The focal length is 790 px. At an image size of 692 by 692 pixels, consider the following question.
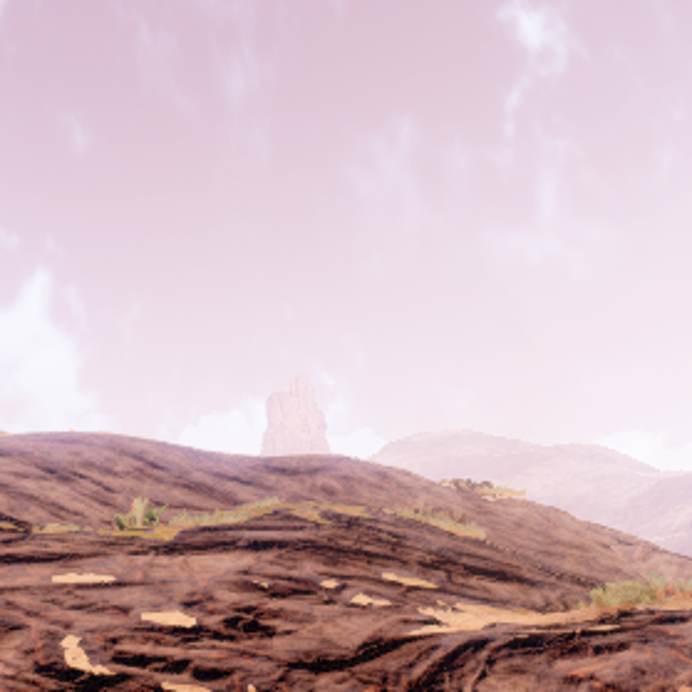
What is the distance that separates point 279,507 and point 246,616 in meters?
4.22

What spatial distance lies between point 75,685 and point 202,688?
31.2 inches

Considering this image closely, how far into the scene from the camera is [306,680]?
4984 millimetres

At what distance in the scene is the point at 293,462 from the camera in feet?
51.9

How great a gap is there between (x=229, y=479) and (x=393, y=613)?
308 inches

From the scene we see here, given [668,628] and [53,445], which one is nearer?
[668,628]

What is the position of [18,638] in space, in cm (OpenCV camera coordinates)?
(-233, 209, 536)

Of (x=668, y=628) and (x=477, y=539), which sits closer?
(x=668, y=628)

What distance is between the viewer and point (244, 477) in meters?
14.2

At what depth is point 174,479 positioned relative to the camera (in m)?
12.9

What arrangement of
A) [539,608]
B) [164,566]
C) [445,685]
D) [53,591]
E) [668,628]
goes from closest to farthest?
[445,685] < [668,628] < [53,591] < [164,566] < [539,608]

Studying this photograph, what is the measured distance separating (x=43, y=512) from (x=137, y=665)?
5544 mm

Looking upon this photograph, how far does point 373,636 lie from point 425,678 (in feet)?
2.92

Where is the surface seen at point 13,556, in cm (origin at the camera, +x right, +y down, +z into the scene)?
(-320, 204, 724)

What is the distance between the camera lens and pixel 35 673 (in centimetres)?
491

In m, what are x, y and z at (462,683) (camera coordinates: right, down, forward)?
(0.66, 2.01, 4.78)

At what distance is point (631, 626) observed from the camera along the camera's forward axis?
5319mm

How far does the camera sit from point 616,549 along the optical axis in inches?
748

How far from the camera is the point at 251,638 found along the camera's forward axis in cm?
564

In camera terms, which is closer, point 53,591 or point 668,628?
point 668,628

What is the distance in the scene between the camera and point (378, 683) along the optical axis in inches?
193

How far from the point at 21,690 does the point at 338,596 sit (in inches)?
110

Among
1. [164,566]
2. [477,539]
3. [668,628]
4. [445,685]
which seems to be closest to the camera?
[445,685]
